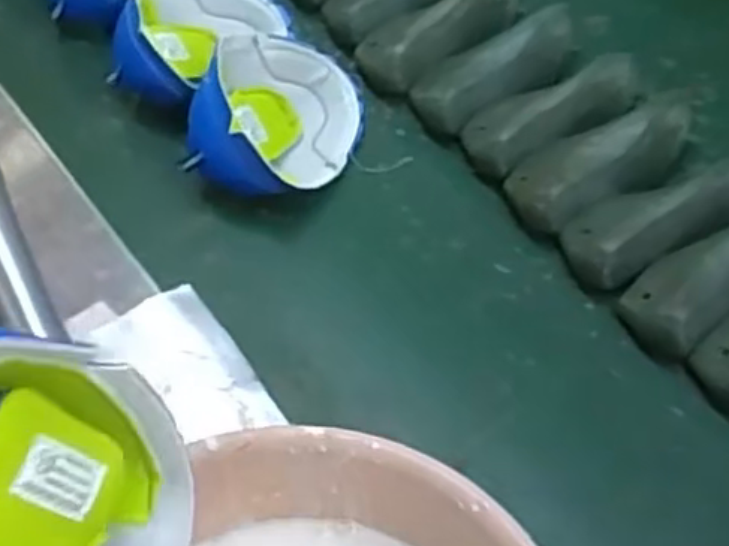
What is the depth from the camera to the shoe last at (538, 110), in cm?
82.5
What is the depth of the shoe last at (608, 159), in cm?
80.3
